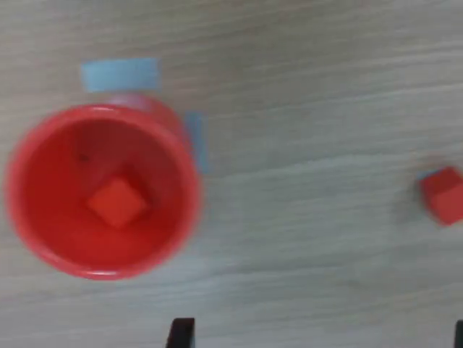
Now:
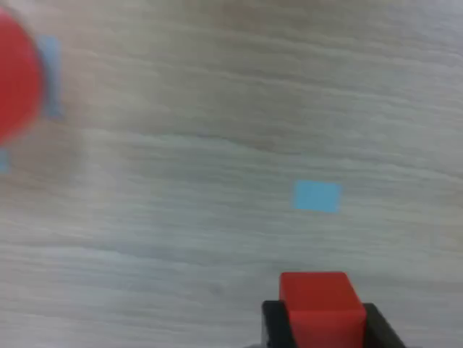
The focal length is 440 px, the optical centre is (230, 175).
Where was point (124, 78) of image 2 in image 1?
[254, 128]
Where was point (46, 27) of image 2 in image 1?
[185, 103]
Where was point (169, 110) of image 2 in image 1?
[295, 144]
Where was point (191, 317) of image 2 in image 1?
[338, 311]
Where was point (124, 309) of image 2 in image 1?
[279, 316]
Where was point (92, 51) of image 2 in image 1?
[225, 113]
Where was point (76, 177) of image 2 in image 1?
[225, 217]
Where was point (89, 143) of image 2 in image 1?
[232, 187]
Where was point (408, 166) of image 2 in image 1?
out of view
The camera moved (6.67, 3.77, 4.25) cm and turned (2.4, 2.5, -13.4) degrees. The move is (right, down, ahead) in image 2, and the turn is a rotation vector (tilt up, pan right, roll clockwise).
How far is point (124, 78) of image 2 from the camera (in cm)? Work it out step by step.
Same point in image 1: (254, 128)
Lens distortion: small
Without the rotation = (254, 128) rotated by (-2.4, -2.5, 13.4) degrees = (243, 151)
Disparity in x = 243 − 124 = 119 px
Pixels from centre = 243 − 230 = 13 px
Depth = (focal length × move right − pixels from centre × move ahead) / disparity = (440 × 6.67 − 13 × 4.25) / 119 = (2934.8 − 55.25) / 119 = 2879.55 / 119 = 24.2 cm
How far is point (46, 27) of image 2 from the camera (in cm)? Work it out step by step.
Same point in image 1: (185, 103)
Lens distortion: small
Without the rotation = (185, 103) rotated by (-2.4, -2.5, 13.4) degrees = (182, 111)
Disparity in x = 182 − 46 = 136 px
Pixels from centre = 182 − 230 = -48 px
Depth = (focal length × move right − pixels from centre × move ahead) / disparity = (440 × 6.67 − (-48) × 4.25) / 136 = (2934.8 − (-204)) / 136 = 3138.8 / 136 = 23.1 cm
